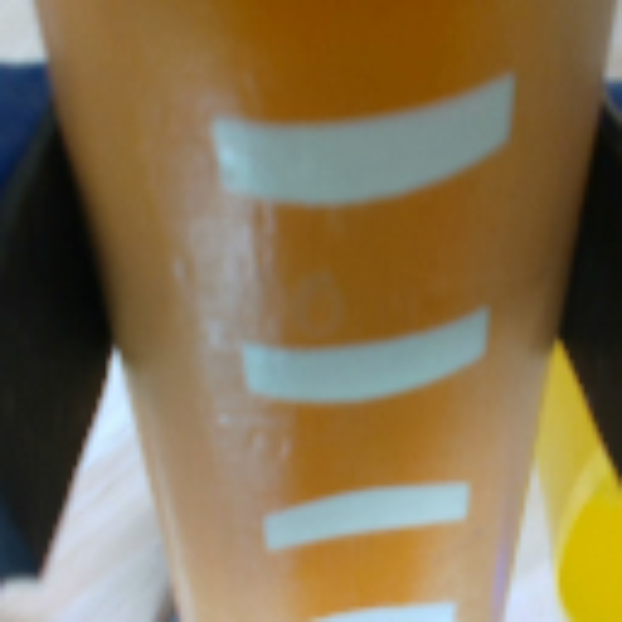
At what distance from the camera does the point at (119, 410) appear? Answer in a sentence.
The distance from the camera to the point at (119, 410) is 18.1 centimeters.
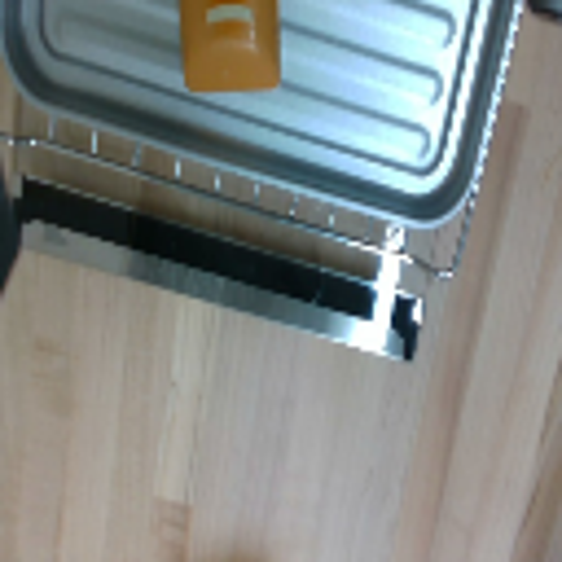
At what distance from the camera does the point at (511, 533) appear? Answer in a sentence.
The distance from the camera to the point at (511, 533) is 47.1 centimeters.
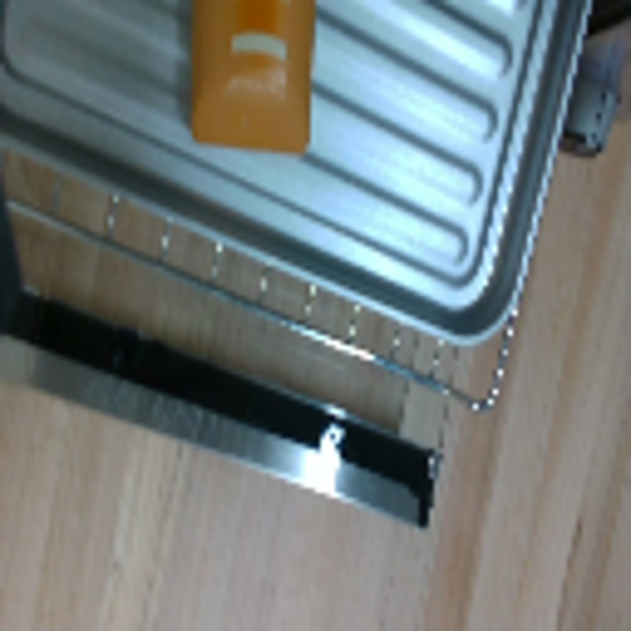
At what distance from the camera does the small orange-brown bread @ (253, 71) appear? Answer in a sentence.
The distance from the camera to the small orange-brown bread @ (253, 71) is 22.9 centimeters.
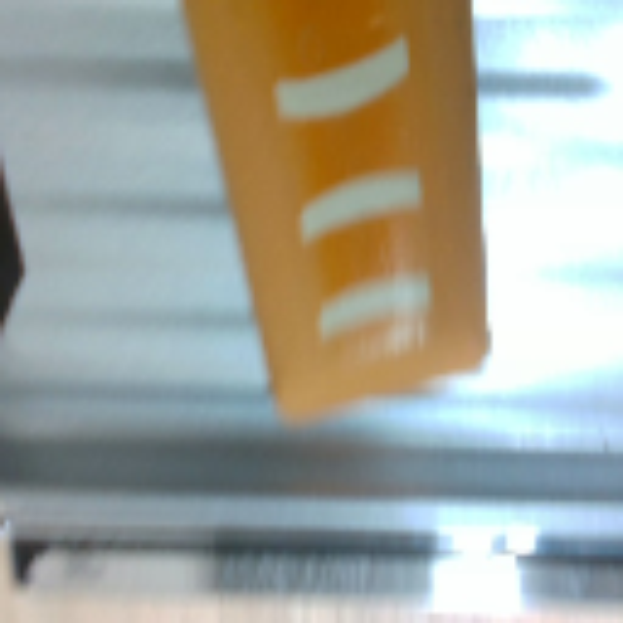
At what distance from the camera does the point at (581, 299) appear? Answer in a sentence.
The distance from the camera to the point at (581, 299) is 15.2 centimeters.
